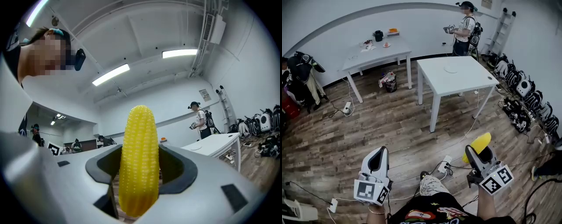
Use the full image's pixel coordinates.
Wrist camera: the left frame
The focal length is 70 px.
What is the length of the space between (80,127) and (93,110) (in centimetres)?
198.5

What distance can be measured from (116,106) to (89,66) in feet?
6.591

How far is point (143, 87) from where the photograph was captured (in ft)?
9.438

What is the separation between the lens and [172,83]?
2.669 m

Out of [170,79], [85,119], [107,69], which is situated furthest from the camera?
[170,79]

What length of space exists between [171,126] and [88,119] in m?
3.425

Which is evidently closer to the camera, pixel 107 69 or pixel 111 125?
pixel 107 69

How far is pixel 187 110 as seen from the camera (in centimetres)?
219.8

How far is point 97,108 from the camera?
3133 millimetres

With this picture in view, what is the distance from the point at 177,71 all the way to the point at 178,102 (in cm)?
135.1

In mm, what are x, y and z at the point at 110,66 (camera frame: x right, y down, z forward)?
(-1029, -1555, 1905)

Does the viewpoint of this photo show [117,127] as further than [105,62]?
Yes

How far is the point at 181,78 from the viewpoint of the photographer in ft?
8.616

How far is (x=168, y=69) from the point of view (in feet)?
7.792

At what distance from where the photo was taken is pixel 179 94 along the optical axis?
2.441 meters

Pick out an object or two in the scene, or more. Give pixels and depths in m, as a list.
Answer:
- plate [195, 147]: 0.700 m

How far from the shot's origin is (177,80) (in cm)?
264.4

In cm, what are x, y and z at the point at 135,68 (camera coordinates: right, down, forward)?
(-18.0, -157.8, 212.2)
